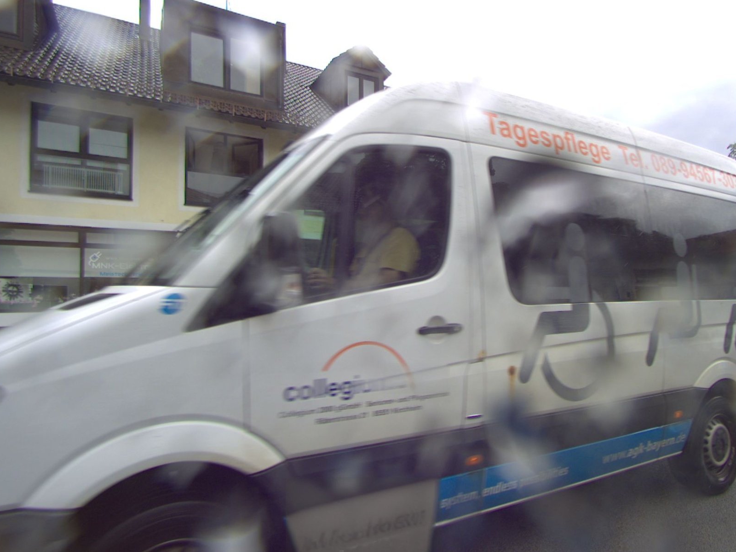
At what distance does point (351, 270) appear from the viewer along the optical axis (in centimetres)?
201

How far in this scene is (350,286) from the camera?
6.53 ft

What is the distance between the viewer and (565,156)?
106 inches

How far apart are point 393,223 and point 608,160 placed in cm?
170

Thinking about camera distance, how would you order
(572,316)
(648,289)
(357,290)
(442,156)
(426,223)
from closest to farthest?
(357,290) < (426,223) < (442,156) < (572,316) < (648,289)

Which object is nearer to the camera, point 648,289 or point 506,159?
point 506,159

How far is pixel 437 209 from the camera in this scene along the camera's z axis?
2237 millimetres

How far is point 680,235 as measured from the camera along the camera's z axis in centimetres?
318

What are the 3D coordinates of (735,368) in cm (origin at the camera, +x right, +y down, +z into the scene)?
(279, 67, 330)

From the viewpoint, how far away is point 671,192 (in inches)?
121

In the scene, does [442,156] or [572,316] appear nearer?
[442,156]

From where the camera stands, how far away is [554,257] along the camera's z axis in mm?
2537

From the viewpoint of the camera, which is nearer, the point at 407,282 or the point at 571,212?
the point at 407,282

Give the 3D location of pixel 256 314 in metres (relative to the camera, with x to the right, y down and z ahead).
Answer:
(-0.49, 0.16, 2.05)

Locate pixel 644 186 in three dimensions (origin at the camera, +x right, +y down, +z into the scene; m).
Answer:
(1.85, -0.58, 2.96)

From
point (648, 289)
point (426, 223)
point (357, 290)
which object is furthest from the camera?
point (648, 289)

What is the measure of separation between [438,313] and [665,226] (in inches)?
87.0

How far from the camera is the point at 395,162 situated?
2.82 meters

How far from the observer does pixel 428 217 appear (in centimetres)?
220

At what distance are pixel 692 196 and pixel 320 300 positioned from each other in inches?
120

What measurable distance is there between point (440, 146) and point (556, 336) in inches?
47.1

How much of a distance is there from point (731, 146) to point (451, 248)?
3.02m

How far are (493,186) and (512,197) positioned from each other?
17cm
